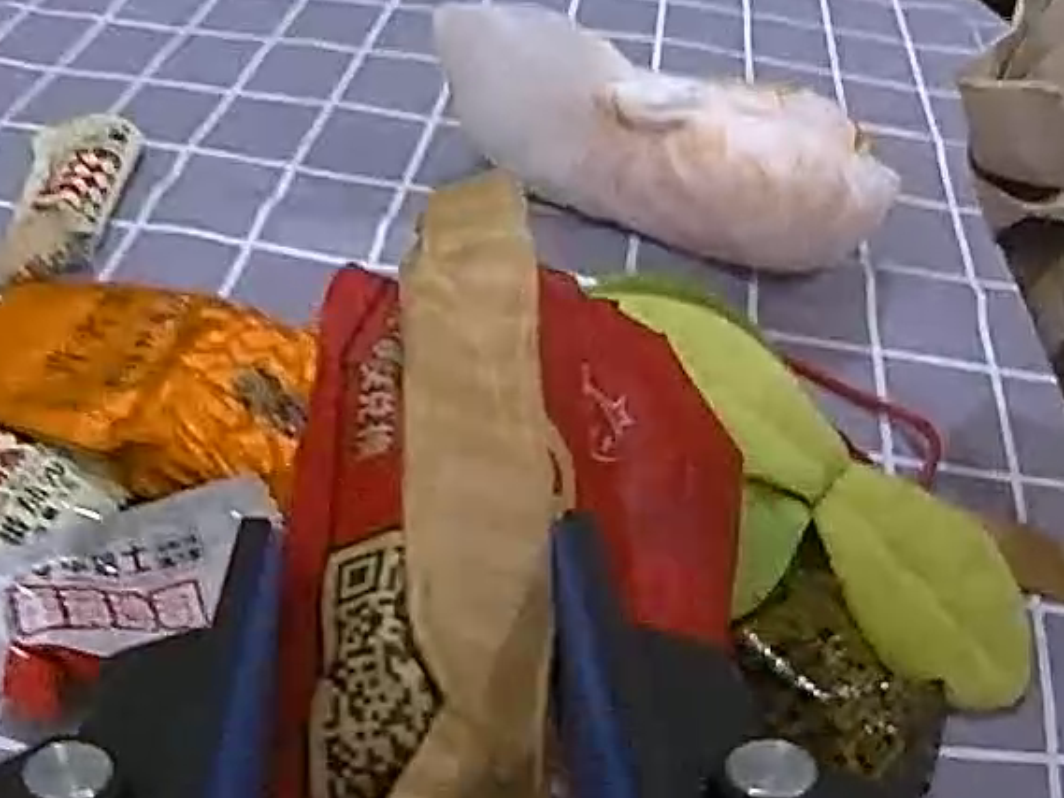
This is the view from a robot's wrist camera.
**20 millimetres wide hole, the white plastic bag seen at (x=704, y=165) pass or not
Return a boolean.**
False

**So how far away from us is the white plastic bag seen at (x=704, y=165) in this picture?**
Approx. 27.7 centimetres

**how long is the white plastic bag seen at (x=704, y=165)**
Approx. 12.2 centimetres

